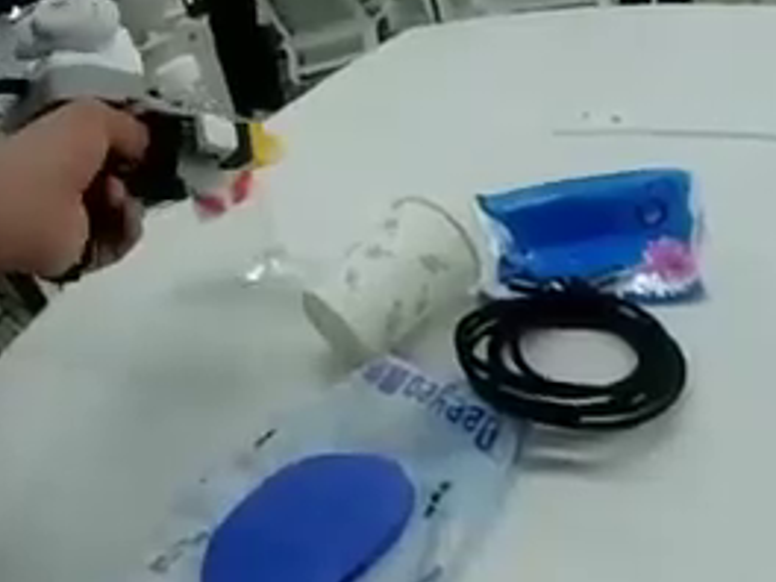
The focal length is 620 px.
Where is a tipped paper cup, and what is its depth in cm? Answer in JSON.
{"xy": [395, 277], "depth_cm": 31.8}
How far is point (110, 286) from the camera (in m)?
0.527
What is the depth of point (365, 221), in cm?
47.8
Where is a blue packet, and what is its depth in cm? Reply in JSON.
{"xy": [595, 227], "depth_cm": 35.4}
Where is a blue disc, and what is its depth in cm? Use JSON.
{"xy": [301, 548], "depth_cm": 25.1}
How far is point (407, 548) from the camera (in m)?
0.244
